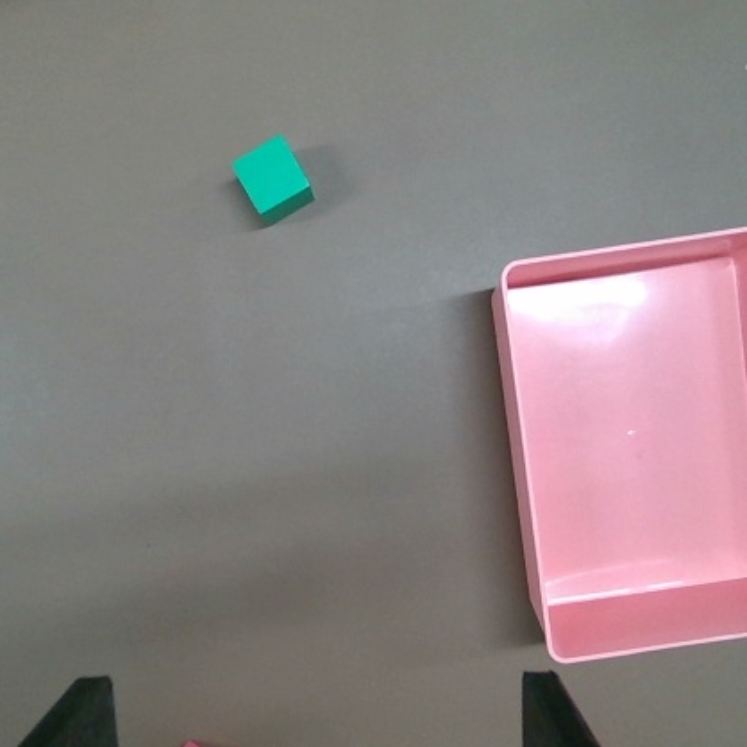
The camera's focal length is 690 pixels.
Horizontally in the image, the green cube near (272, 177) is, relative to the pink bin near (665, 361), to the left.
The vertical direction in the picture that takes the pink bin near (665, 361) to the green cube near (272, 177) is up.
